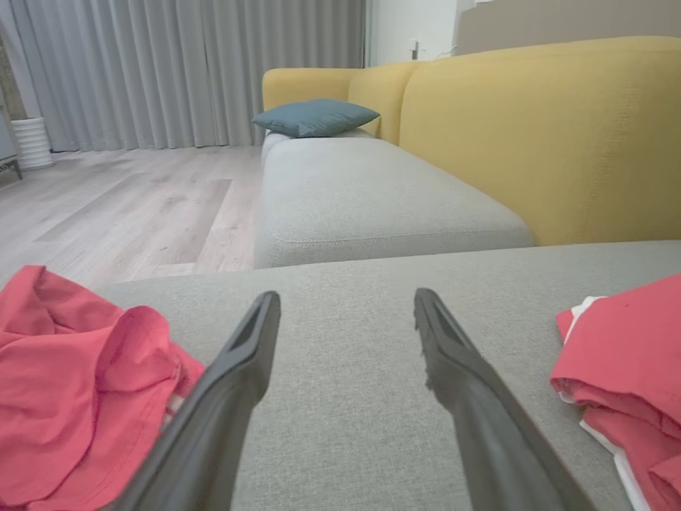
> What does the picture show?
A gripper is held over a grey and yellow sofa with red fabric on either side, a blue pillow farther back, and grey curtains behind.
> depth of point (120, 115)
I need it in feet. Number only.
10.7
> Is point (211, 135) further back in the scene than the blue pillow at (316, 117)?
Yep
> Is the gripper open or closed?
The gripper is open.
